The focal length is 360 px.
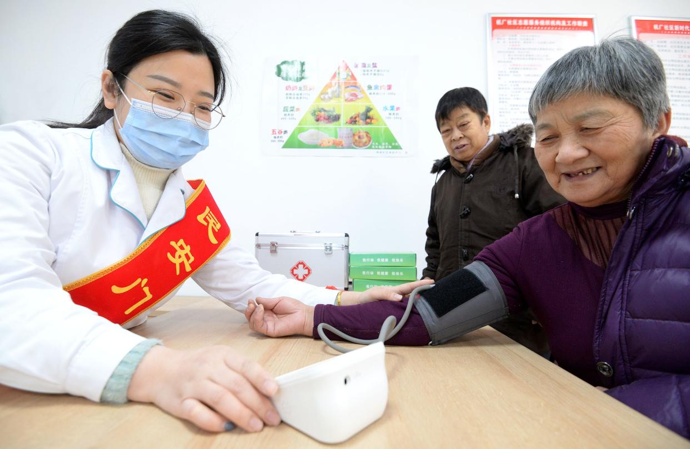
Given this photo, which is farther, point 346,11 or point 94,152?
point 346,11

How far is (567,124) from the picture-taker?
2.25 feet

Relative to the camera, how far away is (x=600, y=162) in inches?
26.7

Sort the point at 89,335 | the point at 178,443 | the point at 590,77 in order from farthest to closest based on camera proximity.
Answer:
the point at 590,77
the point at 89,335
the point at 178,443

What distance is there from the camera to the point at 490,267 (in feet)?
2.64

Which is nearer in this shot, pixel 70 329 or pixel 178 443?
pixel 178 443

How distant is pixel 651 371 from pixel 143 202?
1030mm

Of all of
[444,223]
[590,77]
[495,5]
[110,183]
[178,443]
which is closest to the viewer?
[178,443]

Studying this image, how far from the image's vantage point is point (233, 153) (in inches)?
87.0

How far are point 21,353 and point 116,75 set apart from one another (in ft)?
2.18

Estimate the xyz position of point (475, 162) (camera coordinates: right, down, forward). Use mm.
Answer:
(571, -273, 1596)

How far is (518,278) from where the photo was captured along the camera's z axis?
2.58 ft

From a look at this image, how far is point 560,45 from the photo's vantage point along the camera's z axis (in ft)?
7.16

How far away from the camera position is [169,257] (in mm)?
806

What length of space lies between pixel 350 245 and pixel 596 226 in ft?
4.93

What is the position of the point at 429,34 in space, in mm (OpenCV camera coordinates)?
(510, -1143, 2191)

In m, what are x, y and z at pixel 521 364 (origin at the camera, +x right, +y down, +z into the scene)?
(0.30, 0.24, 0.62)

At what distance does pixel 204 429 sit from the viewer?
0.39m

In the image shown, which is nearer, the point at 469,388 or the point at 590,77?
the point at 469,388

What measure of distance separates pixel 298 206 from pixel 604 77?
5.66 feet

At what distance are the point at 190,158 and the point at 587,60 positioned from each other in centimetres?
88

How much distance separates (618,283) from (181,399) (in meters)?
0.70

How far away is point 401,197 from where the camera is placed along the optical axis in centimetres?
218
